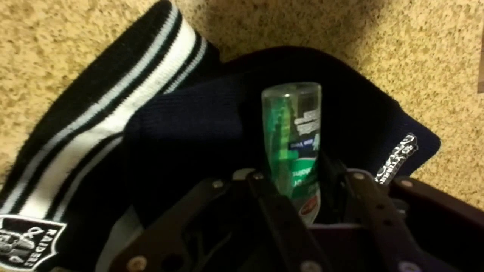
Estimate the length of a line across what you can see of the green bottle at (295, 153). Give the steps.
Real size ≈ 2.8 cm
Endpoints: (266, 153), (318, 153)
Size in pixels = 318 - 266 = 52 px
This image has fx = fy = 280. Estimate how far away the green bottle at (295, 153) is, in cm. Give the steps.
Distance = focal length × real size / size in pixels = 280 × 2.8 / 52 = 15.1 cm
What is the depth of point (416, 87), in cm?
27.1
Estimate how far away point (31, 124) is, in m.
0.198
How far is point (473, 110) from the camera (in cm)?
29.7
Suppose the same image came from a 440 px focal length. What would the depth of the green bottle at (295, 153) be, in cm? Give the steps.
Distance = focal length × real size / size in pixels = 440 × 2.8 / 52 = 23.7 cm
